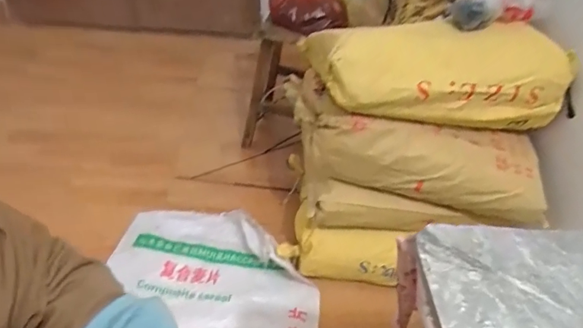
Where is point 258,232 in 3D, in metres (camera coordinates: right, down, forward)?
(-0.102, 0.211, 1.416)

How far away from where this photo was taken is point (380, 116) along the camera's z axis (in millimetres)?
1102

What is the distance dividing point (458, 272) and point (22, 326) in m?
0.350

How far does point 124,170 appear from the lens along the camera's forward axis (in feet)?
5.509

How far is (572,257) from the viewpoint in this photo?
461 mm

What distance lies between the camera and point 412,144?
1.130m

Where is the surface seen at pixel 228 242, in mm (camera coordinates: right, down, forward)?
(-199, 247, 1436)

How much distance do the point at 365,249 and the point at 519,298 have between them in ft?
2.878

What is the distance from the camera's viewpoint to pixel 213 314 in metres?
1.238

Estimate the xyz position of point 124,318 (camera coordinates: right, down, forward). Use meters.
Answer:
(-0.098, 0.091, 0.270)

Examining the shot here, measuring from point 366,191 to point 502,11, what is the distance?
2.029ft

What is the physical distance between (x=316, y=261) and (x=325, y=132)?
0.404 meters

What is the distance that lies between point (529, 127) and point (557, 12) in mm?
334

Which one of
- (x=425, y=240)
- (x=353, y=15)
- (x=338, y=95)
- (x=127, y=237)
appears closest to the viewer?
(x=425, y=240)

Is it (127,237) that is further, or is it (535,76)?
(127,237)

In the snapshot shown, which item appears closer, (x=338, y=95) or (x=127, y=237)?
(x=338, y=95)

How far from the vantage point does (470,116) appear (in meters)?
1.149

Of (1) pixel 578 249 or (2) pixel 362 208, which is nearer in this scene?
(1) pixel 578 249

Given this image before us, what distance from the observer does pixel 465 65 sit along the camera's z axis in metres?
1.098

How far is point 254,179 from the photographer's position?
1.722 meters

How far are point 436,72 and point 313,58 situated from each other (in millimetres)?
513

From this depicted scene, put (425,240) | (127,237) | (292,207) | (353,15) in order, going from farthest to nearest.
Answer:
(353,15) > (292,207) > (127,237) > (425,240)

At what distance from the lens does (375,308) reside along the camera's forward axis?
4.136 ft
